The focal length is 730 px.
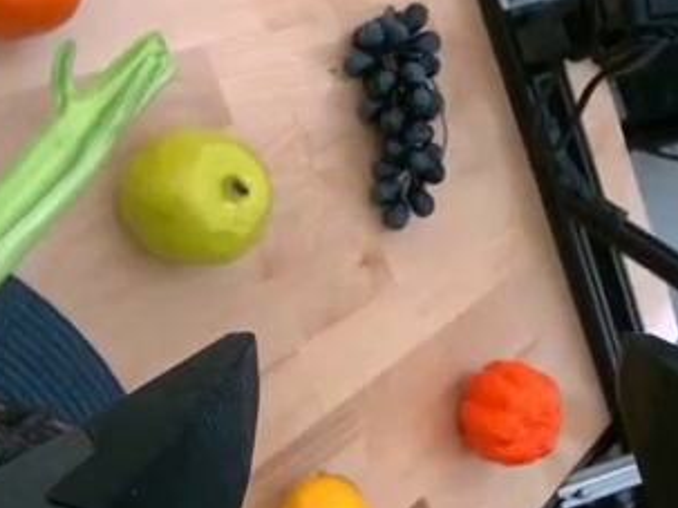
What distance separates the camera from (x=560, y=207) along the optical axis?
637 mm

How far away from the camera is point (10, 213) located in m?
0.200

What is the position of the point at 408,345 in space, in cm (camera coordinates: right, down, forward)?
(5.0, 6.5, 51.3)

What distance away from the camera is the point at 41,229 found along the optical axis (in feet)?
0.668

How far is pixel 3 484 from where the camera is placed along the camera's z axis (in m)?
0.066

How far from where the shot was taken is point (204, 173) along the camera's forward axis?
1.145 feet

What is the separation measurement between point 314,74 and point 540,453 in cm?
30.9

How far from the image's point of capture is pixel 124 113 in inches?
8.35

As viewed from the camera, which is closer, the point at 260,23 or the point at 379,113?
the point at 260,23

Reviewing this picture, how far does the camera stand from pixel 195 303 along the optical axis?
40.7 centimetres

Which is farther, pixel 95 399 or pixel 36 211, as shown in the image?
pixel 95 399

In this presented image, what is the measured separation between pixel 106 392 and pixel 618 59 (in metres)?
0.461

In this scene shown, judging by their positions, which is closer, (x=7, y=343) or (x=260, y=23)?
(x=7, y=343)

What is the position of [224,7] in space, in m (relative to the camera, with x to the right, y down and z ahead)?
(-0.068, -0.149, 0.440)

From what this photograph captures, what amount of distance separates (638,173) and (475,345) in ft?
7.685

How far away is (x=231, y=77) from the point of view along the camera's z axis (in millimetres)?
439

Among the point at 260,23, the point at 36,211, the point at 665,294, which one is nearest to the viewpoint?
the point at 36,211

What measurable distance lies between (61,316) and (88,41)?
144 mm

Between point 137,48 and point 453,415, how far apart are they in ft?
1.290

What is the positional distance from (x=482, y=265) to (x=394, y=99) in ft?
0.531

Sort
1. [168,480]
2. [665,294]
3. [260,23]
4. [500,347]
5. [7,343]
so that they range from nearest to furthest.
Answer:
[168,480], [7,343], [260,23], [500,347], [665,294]

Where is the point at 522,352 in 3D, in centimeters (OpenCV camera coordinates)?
(15.4, 8.2, 60.2)

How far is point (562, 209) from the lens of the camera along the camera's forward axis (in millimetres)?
637
